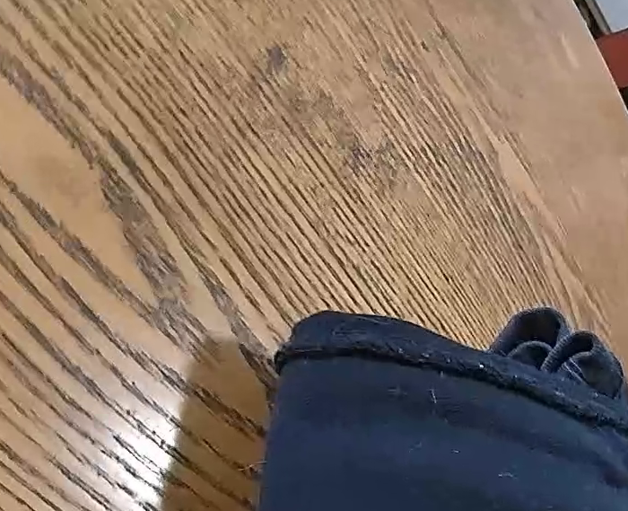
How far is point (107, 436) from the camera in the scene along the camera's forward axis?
10.8cm

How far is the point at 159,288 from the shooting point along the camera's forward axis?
12.8cm

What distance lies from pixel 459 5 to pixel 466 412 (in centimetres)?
26.7

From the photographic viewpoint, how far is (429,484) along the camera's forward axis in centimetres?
10.4

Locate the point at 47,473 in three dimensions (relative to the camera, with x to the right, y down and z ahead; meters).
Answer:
(-0.056, 0.038, 0.096)

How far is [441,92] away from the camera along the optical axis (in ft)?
0.828

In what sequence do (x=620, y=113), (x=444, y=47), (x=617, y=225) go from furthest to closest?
(x=620, y=113) > (x=617, y=225) > (x=444, y=47)

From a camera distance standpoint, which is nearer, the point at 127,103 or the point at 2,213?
the point at 2,213

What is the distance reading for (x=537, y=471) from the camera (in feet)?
0.351

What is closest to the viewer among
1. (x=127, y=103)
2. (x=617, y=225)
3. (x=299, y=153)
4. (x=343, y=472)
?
(x=343, y=472)

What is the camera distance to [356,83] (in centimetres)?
20.8

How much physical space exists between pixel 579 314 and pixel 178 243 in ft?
0.810

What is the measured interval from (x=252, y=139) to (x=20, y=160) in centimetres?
7.0

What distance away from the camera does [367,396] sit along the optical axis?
0.113 m

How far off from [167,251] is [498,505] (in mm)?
96

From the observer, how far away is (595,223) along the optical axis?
35.8cm

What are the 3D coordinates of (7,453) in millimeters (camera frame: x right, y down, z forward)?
(-62, 33, 93)

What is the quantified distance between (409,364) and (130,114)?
0.309 ft

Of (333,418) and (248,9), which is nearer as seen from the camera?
(333,418)

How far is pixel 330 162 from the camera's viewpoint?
0.183m

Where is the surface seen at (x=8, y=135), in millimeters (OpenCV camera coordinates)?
(-71, -32, 112)

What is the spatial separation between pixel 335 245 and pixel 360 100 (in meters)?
0.066

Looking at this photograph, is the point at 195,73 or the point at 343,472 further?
the point at 195,73
